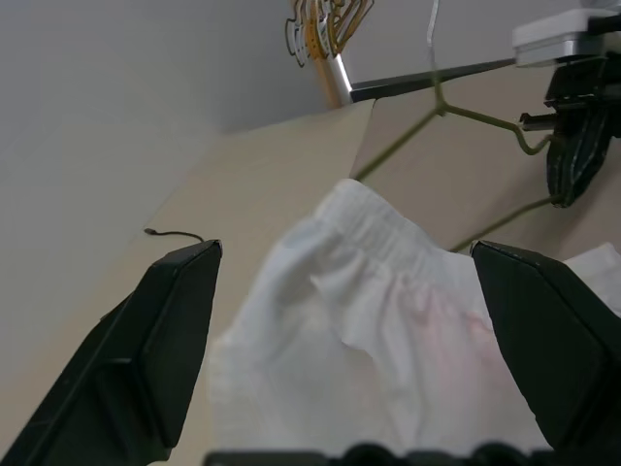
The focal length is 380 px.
how about the surface at 175,321, is it farther than 3.6cm from the camera
yes
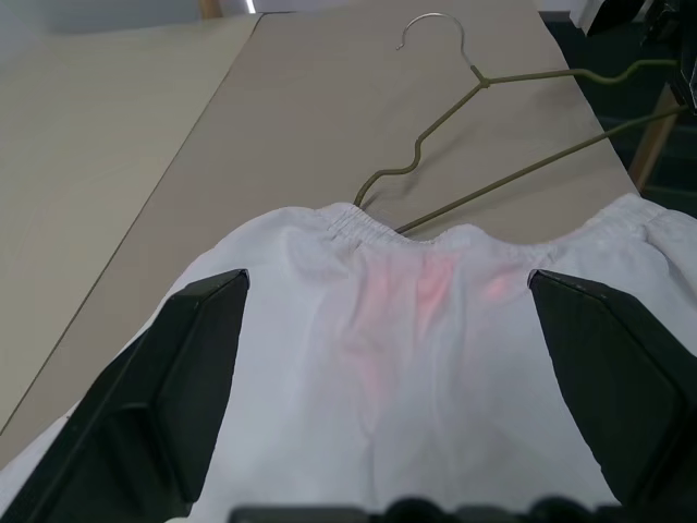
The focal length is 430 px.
how about the cloth at 436,361, is it farther than 13cm from the camera
yes
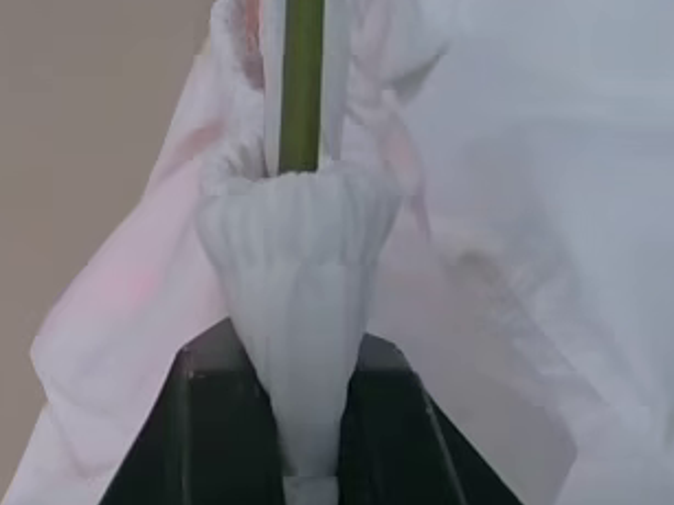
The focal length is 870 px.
how about the gathered waistband at 297,222, is it farther than 20cm from the camera
no
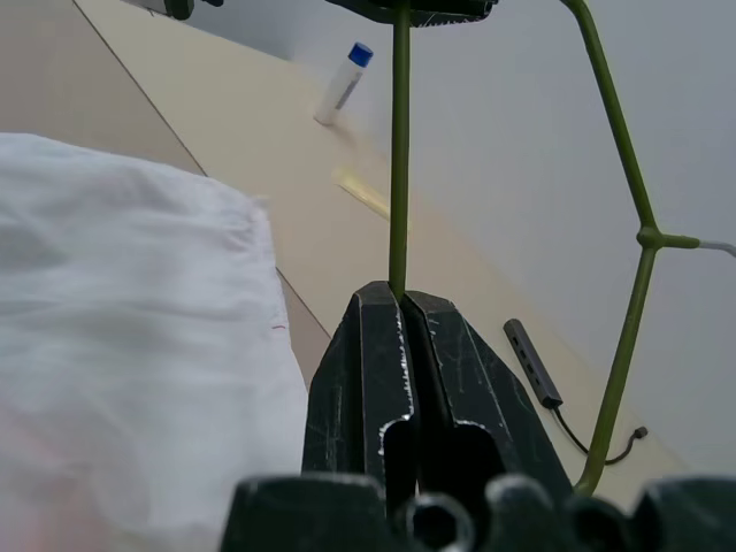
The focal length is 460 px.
how about the cloth at 125,344, is it farther than 40cm from the camera
no
